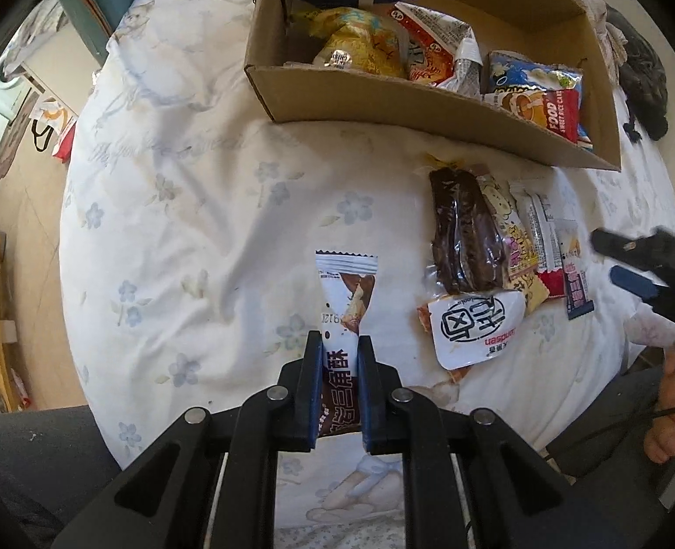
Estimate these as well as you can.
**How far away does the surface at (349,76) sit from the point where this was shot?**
Somewhere near 3.7 in.

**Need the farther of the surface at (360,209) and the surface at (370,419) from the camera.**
The surface at (360,209) is further.

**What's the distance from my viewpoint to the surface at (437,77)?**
Maybe 5.0 in.

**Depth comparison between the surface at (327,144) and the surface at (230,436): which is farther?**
I'd go with the surface at (327,144).

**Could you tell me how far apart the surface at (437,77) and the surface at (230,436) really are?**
It comes to 8.0 in.

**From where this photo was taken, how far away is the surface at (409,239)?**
I'd estimate 6.6 in.

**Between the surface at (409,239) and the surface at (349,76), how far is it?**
Best guess: 4.2 in.

